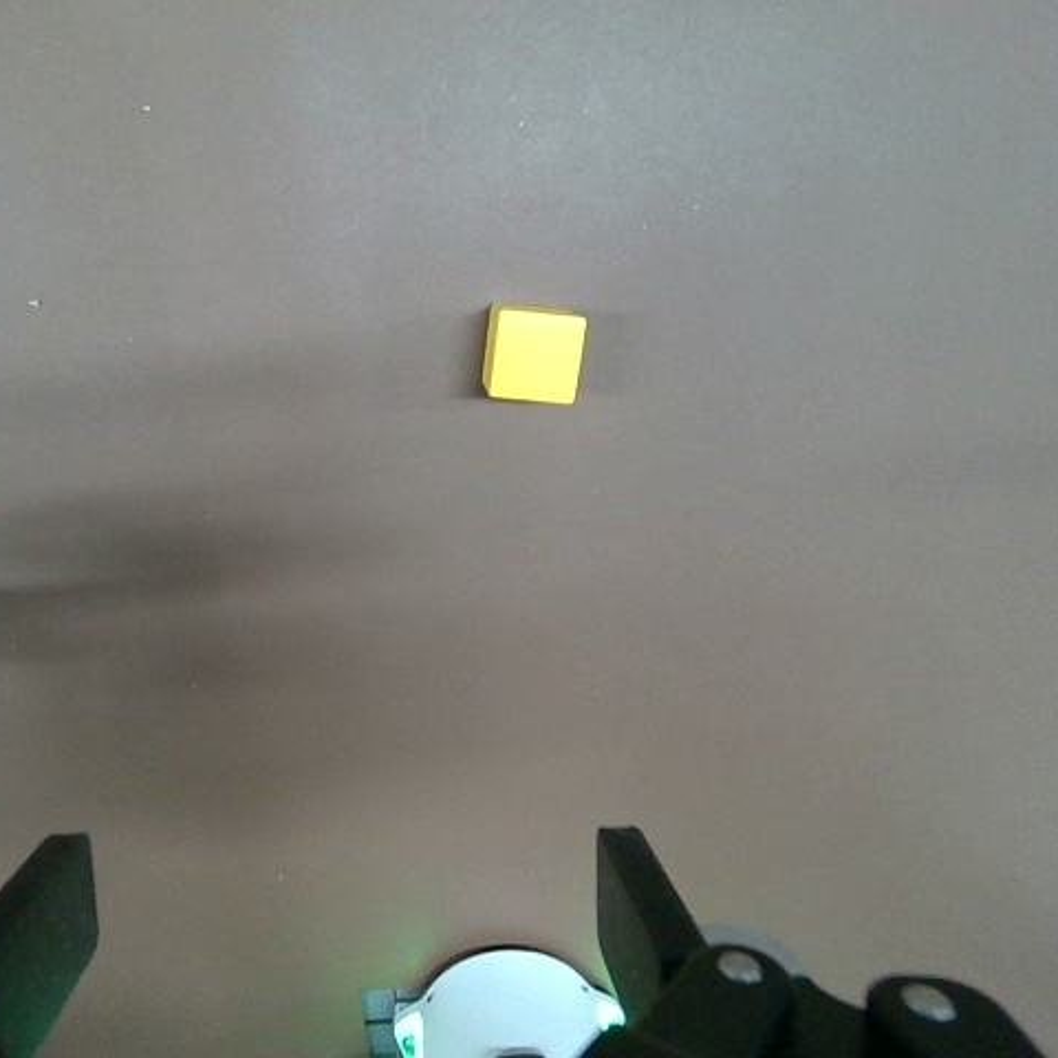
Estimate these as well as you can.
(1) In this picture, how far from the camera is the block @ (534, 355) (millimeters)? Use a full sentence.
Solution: Measured from the camera, the block @ (534, 355) is 480mm away.
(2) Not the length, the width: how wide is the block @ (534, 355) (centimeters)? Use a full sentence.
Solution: The real width of the block @ (534, 355) is roughly 5.6cm.
